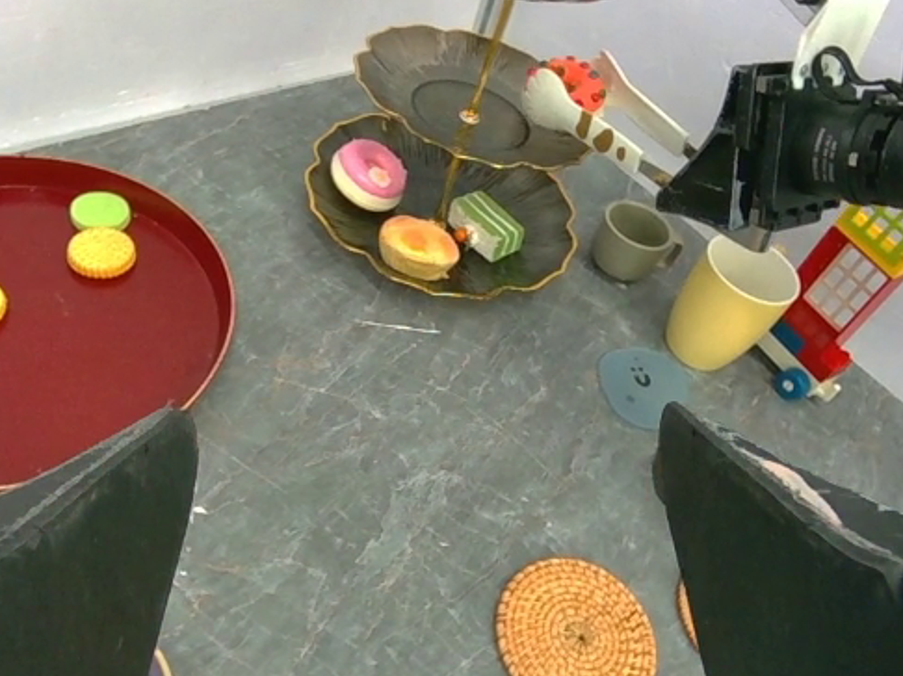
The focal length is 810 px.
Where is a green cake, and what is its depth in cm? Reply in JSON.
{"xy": [489, 221], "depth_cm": 70.9}
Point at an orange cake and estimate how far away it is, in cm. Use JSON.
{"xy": [418, 244], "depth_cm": 64.6}
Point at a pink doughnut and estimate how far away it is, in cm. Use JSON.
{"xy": [368, 171], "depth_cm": 69.6}
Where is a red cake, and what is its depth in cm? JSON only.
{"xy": [573, 78], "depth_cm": 61.3}
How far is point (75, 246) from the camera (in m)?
0.599
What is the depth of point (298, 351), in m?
0.608
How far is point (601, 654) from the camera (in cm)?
50.3
